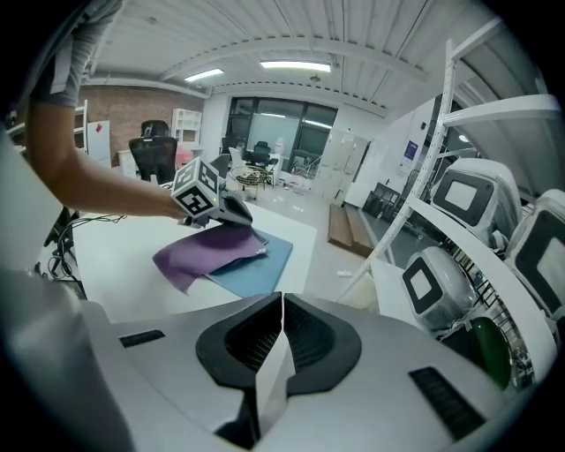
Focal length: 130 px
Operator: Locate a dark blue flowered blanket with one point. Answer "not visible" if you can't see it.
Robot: not visible
Operator: distance camera the cloth at (207, 252)
Answer "not visible" if you can't see it.
Robot: Around 272 mm.
